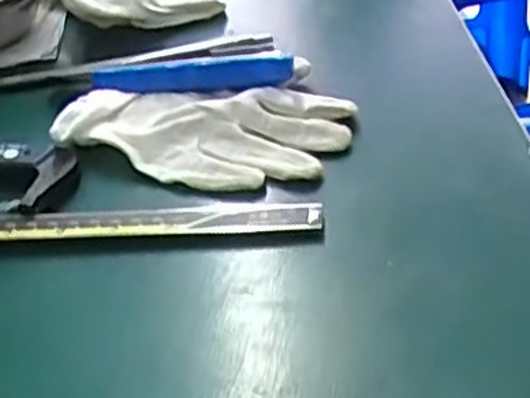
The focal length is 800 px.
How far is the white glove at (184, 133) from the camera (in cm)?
43.1
